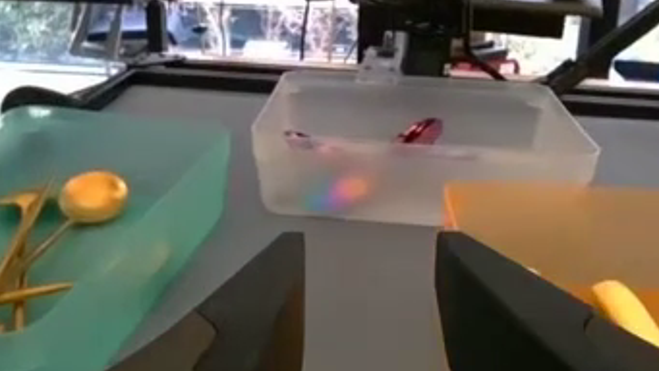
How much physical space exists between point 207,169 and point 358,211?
124 millimetres

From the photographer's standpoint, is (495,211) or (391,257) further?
(391,257)

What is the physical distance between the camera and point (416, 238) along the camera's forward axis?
0.47 m

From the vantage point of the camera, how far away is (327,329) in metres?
0.37

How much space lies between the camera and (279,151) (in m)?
0.46

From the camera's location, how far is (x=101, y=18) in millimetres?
2902

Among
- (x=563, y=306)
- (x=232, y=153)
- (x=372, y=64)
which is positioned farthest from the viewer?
(x=372, y=64)

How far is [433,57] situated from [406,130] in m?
0.15

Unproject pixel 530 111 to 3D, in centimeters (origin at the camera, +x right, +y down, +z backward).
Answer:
(19.3, -7.2, -60.5)

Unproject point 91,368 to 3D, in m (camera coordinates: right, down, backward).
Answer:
(-0.114, 0.087, -0.299)

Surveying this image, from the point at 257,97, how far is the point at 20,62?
3275 mm

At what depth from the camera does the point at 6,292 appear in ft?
1.21

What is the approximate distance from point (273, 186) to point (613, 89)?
0.51 metres

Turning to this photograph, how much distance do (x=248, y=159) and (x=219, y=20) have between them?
2626 mm

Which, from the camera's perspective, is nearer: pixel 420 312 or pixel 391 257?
pixel 420 312

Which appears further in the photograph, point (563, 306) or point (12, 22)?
point (12, 22)

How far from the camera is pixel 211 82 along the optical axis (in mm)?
772

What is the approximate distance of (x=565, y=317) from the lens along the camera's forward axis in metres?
0.07

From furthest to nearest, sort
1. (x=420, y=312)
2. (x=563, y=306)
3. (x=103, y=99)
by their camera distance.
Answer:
1. (x=103, y=99)
2. (x=420, y=312)
3. (x=563, y=306)

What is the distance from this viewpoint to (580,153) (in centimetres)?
44.5

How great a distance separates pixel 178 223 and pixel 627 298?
27.7 centimetres

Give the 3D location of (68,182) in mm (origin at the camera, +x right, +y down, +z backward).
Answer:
(-199, -3, -471)

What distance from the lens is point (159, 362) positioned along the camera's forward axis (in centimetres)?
6.2
